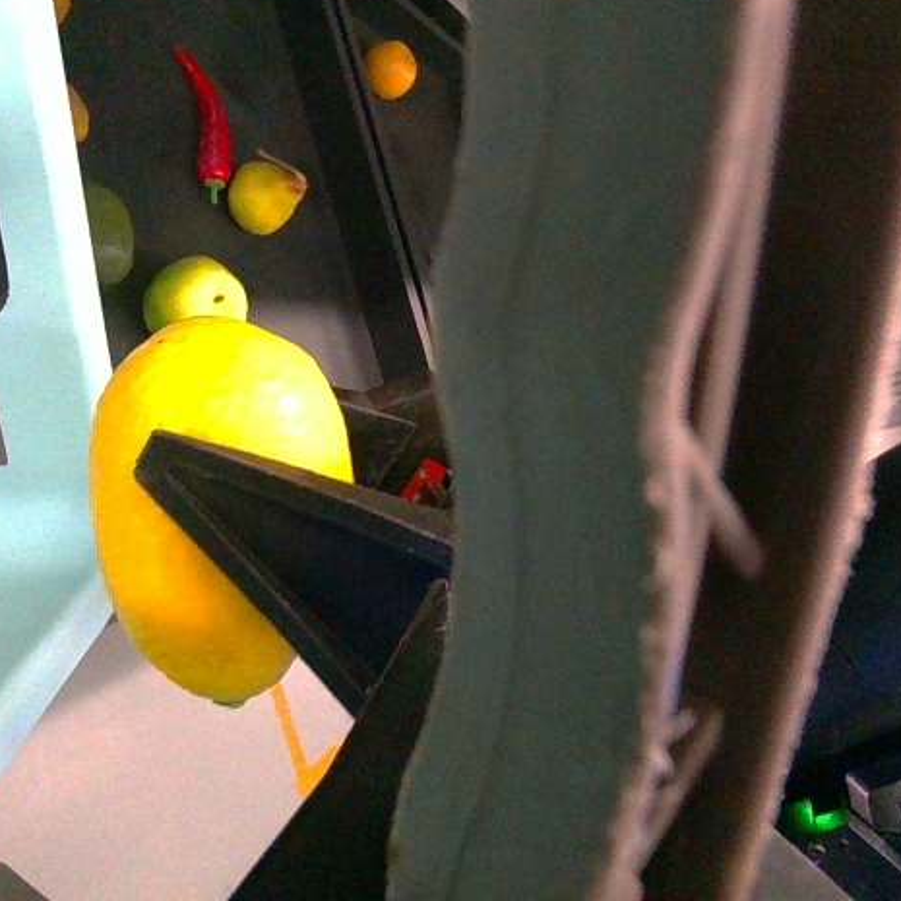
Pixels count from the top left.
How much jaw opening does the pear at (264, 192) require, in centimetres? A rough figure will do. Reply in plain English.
The breadth of the pear at (264, 192) is about 7 cm.
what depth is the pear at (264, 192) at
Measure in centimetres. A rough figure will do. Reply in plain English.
The estimated depth of the pear at (264, 192) from the camera is 76 cm.
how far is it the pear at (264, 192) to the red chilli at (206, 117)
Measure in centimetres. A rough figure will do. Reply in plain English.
The Euclidean distance from the pear at (264, 192) to the red chilli at (206, 117) measures 9 cm.
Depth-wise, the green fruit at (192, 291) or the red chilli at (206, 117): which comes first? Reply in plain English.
For the green fruit at (192, 291) versus the red chilli at (206, 117), closer to the camera is the green fruit.
